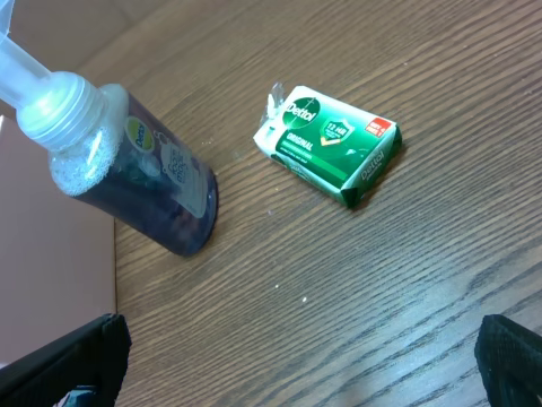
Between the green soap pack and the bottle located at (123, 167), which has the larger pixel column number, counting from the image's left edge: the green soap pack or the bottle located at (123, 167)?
the green soap pack

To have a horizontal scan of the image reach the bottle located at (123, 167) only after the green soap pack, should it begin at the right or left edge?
right

